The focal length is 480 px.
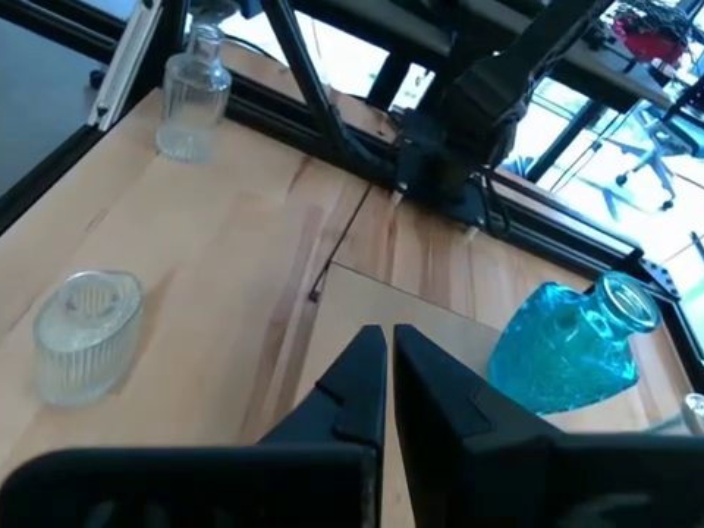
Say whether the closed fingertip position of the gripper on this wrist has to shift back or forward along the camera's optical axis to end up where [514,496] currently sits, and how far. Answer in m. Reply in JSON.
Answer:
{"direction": "back", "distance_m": 0.064}

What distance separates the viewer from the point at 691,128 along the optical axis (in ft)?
7.61

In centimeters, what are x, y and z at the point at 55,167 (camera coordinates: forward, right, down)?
(40.9, -26.1, -8.4)

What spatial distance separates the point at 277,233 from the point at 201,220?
7.4cm

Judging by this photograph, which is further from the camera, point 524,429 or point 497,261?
point 497,261

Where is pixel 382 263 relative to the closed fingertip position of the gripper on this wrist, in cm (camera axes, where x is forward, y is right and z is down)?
(39.4, 2.3, -2.0)

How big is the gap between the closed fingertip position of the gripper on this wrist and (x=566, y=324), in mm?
258

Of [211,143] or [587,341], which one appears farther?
[211,143]

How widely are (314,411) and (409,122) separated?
2.132 ft

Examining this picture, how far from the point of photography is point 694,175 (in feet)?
10.52

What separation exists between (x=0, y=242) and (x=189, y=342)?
15.9 cm

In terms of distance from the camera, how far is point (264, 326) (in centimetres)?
39.3

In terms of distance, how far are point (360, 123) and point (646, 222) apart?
10.090 ft

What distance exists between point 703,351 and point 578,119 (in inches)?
86.03

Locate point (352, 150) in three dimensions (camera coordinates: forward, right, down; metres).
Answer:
(0.575, 0.001, -0.137)

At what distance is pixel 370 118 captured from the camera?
2.263 ft

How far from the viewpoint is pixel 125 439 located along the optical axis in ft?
0.97

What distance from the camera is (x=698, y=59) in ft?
6.88

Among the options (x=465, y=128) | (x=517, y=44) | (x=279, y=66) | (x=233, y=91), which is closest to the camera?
(x=517, y=44)

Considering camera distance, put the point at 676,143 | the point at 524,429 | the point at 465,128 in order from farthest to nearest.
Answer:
the point at 676,143
the point at 465,128
the point at 524,429

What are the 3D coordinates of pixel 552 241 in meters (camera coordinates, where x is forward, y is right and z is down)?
(0.656, 0.274, -0.031)

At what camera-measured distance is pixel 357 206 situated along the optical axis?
1.804ft

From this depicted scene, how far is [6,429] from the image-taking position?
0.27m

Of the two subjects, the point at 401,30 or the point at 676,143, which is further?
the point at 676,143

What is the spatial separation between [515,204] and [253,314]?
43.0 centimetres

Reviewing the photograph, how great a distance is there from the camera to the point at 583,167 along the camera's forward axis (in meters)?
3.22

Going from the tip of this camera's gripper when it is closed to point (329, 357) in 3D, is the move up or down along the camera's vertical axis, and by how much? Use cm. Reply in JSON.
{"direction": "down", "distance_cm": 4.9}
